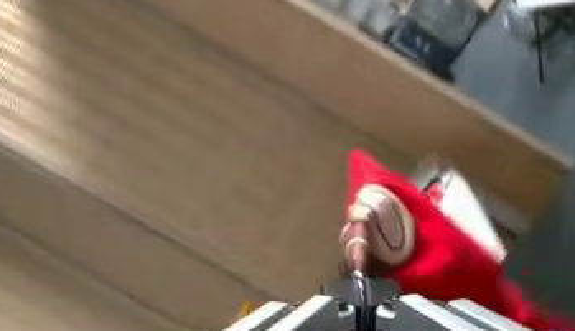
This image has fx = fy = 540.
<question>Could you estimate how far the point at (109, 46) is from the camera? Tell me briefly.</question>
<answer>It's about 142cm away.</answer>
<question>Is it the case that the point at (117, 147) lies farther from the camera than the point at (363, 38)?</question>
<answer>yes</answer>
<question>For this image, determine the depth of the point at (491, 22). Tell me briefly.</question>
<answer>Roughly 524cm from the viewpoint.</answer>
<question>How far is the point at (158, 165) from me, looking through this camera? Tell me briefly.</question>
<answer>Roughly 144cm.</answer>
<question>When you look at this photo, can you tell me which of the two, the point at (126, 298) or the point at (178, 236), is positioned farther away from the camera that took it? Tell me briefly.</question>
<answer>The farther one is the point at (126, 298).</answer>
